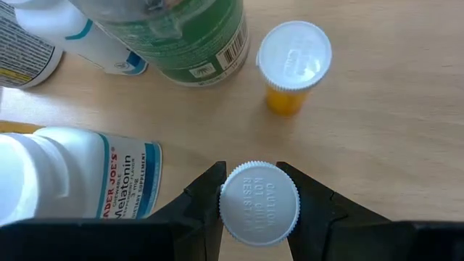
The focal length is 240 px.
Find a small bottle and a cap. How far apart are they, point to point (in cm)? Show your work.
Small bottle: pixel (80, 173), depth ≈ 8.8 cm
Cap: pixel (258, 198), depth ≈ 7.5 cm
Gap across the image ≈ 6.6 cm
Depth gap = 8.8 - 7.5 = 1.3 cm
Total distance = √(gap across the image² + depth gap²) = √(6.6² + 1.3²) = 6.7 cm
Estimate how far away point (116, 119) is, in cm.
16.2
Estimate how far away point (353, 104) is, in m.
0.138
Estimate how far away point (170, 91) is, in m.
0.158
